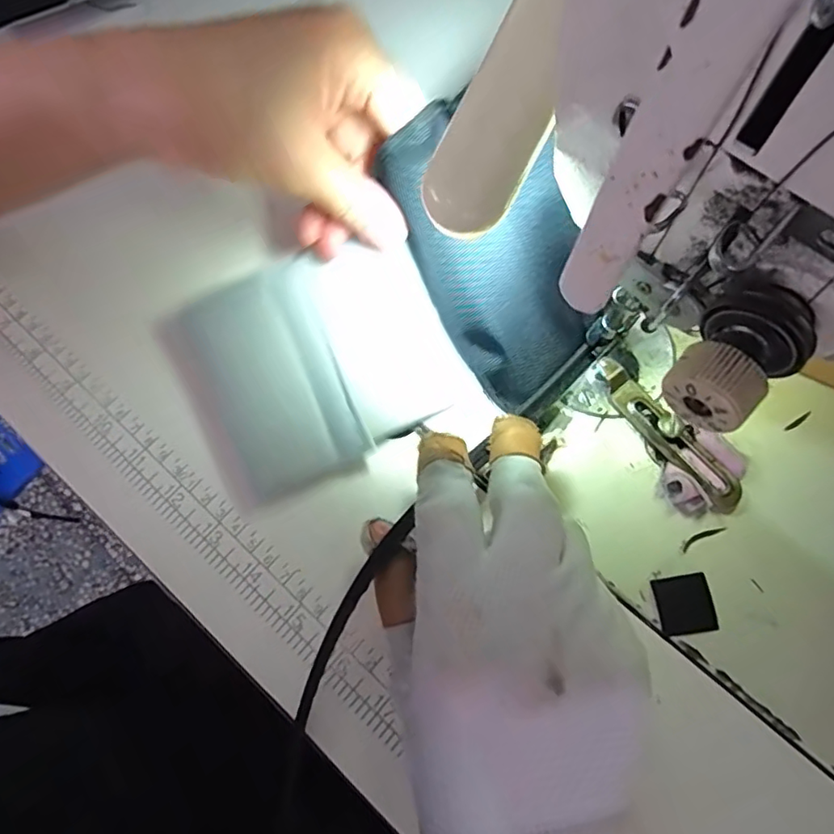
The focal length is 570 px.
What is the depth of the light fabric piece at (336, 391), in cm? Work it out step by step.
Opposite edges: (203, 421), (430, 306)
True span ≈ 11.4 cm
Span in the image = √((430 - 203)² + (421 - 306)²) = 254 px
Depth = focal length × true span / span in the image = 570 × 11.4 / 254 = 25.6 cm
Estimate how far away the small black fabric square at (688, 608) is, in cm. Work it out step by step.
Opposite edges: (679, 575), (689, 635)
True span ≈ 2.4 cm
Span in the image = √((689 - 679)² + (635 - 575)²) = 61 px
Depth = focal length × true span / span in the image = 570 × 2.4 / 61 = 22.4 cm
